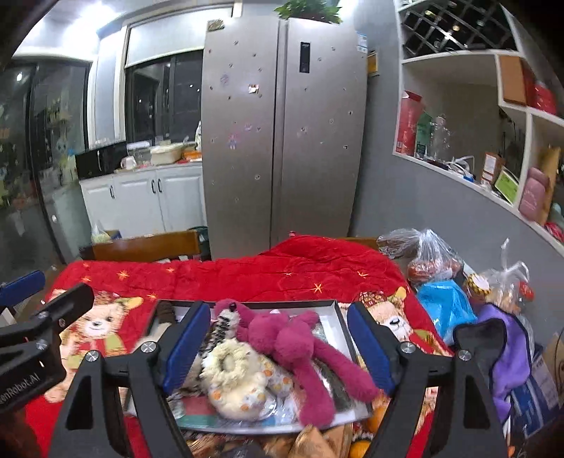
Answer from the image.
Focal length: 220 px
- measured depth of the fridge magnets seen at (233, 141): 101 cm
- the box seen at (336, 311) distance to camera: 34 cm
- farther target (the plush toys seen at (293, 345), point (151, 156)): point (151, 156)
